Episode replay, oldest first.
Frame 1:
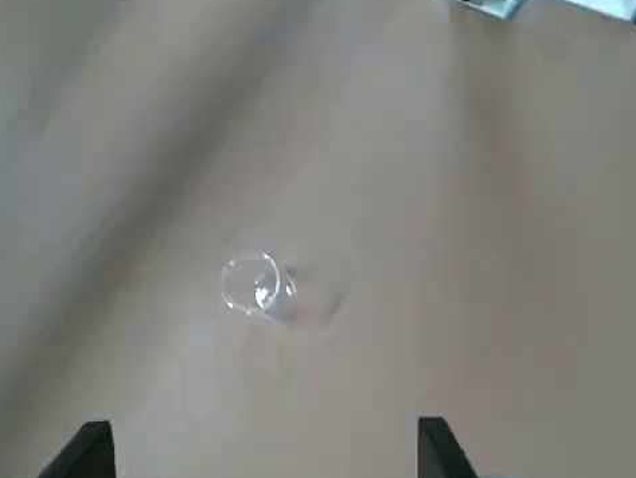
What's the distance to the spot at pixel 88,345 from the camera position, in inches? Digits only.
19.7
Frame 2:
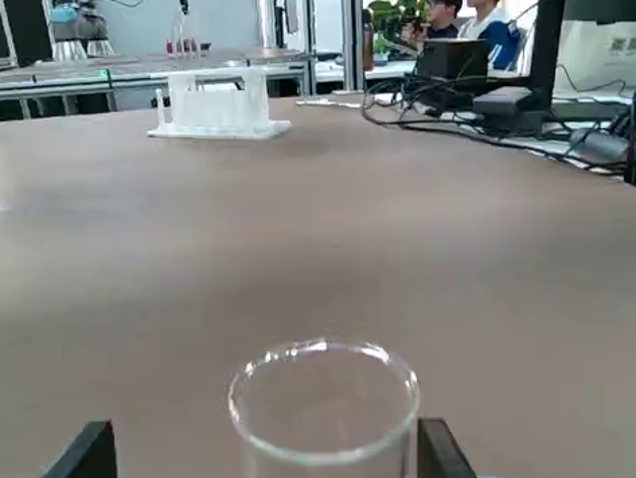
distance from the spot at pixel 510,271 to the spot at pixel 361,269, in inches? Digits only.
3.7
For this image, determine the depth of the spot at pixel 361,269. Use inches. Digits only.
13.6
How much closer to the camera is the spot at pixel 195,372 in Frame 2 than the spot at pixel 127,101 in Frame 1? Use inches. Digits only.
12.9
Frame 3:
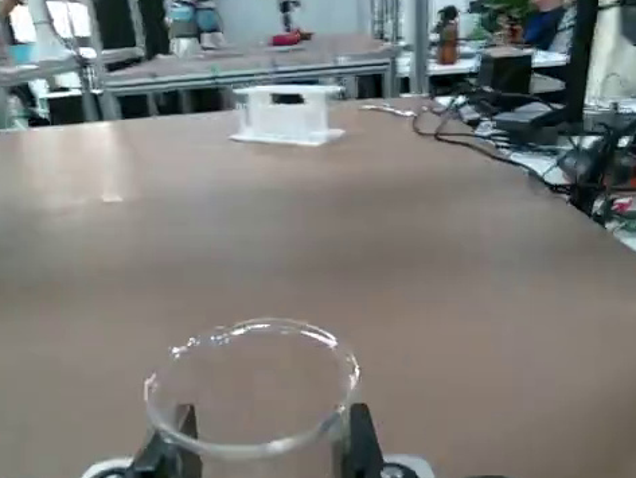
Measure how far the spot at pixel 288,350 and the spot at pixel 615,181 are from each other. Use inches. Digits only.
23.8
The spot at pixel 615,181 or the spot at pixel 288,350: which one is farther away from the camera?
spot at pixel 615,181
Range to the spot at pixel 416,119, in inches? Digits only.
45.3
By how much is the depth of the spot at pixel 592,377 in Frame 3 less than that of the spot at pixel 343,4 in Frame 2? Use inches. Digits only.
35.0
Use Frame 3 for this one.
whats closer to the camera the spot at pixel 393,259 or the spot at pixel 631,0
spot at pixel 393,259
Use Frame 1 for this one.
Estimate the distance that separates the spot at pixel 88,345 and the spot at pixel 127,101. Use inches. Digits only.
10.5
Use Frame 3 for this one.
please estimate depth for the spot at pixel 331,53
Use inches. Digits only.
91.4
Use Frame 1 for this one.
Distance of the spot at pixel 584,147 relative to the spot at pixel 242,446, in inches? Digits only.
14.8
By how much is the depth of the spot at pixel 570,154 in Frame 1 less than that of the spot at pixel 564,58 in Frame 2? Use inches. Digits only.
27.8
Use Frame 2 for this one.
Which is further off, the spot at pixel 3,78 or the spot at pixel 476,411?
spot at pixel 3,78
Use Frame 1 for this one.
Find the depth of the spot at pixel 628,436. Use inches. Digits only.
14.5
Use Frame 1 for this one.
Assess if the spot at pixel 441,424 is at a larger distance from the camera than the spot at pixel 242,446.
nope
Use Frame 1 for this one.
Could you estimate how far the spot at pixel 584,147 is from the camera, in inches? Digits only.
17.0
